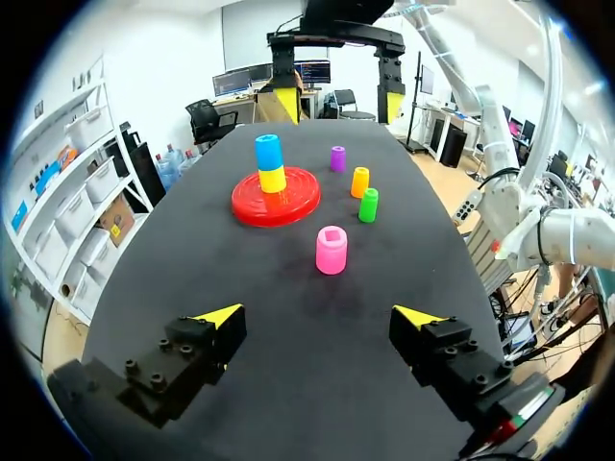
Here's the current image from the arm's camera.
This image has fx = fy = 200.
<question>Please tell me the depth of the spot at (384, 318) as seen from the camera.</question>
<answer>21.5 centimeters.</answer>
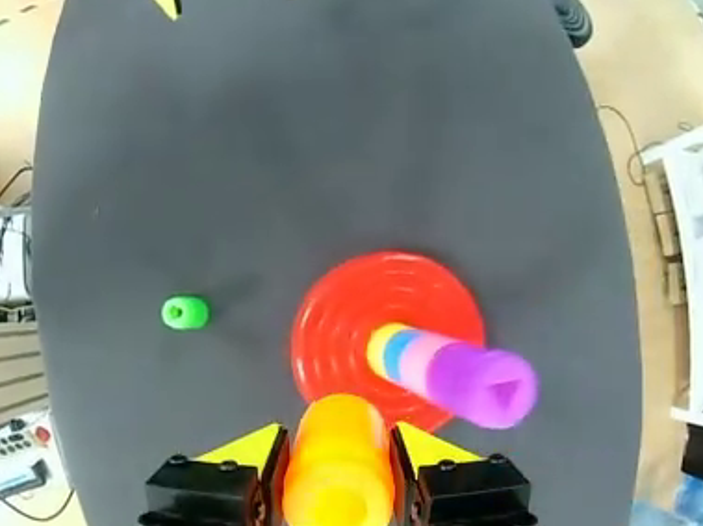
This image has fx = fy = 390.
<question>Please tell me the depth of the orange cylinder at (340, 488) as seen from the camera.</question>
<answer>8.2 centimeters.</answer>
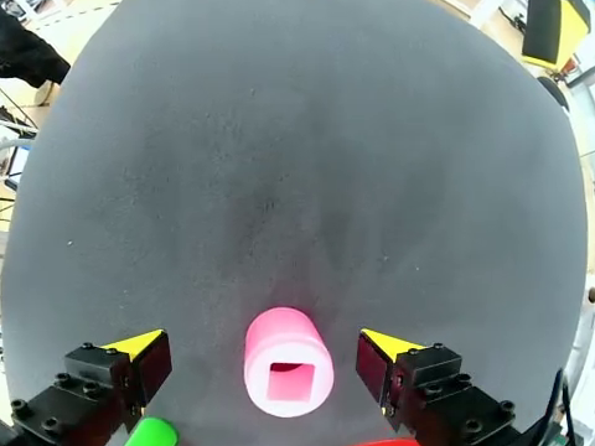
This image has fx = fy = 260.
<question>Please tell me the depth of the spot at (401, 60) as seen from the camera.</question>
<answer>16.9 centimeters.</answer>
